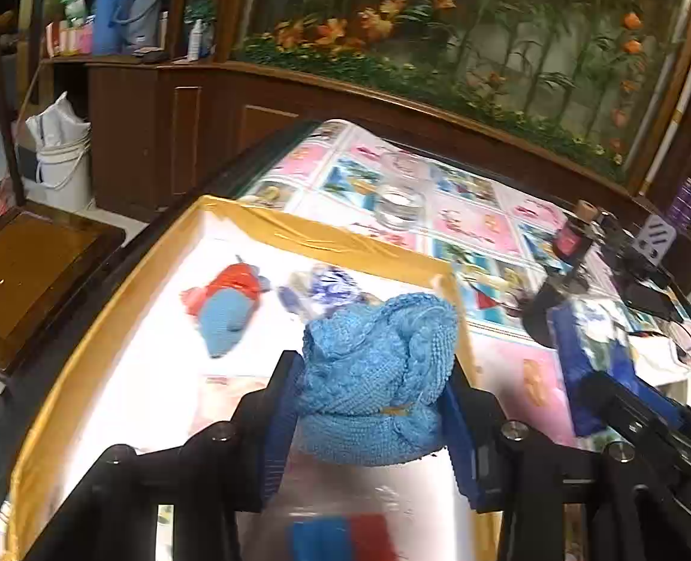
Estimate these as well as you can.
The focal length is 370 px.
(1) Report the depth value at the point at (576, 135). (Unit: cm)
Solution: approximately 123 centimeters
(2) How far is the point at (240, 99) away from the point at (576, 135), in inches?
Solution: approximately 55 inches
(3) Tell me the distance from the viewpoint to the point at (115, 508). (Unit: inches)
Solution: approximately 2 inches
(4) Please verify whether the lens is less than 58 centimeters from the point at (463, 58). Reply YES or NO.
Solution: NO
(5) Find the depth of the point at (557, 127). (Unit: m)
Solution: approximately 1.23 meters
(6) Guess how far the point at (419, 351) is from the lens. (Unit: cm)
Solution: approximately 10 centimeters
